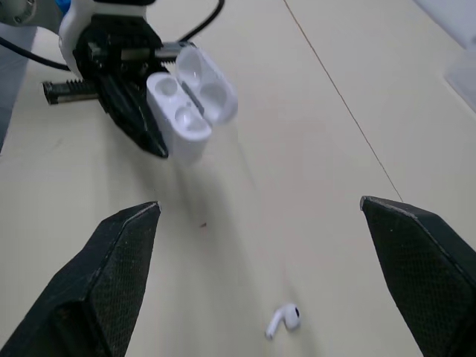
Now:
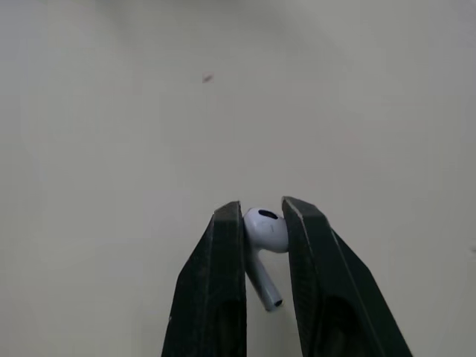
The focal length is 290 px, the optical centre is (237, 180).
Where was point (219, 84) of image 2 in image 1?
[220, 218]
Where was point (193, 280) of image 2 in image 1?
on the gripper
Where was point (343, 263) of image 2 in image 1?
on the gripper
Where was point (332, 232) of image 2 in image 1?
on the gripper
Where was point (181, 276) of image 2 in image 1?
on the gripper
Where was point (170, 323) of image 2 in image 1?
on the gripper
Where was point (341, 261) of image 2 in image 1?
on the gripper
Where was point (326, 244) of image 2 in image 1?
on the gripper
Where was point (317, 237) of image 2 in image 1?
on the gripper
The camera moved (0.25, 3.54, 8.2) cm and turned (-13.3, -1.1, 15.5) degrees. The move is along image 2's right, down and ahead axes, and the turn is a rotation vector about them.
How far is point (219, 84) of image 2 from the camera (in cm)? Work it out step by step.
In image 1: (220, 218)
Lens distortion: small
Without the rotation = (220, 218) rotated by (13.3, 1.1, -15.5) degrees = (227, 154)
Disparity in y = 154 - 84 = 70 px
Pixels from centre = 154 - 180 = -26 px
Depth = (focal length × move down - pixels from centre × move ahead) / disparity = (290 × 3.54 - (-26) × 8.2) / 70 = (1026.6 - (-213.2)) / 70 = 1239.8 / 70 = 17.7 cm
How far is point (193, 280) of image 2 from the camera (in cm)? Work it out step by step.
In image 1: it moves with the camera, so can't triangulate
Depth ≈ 6.5 cm
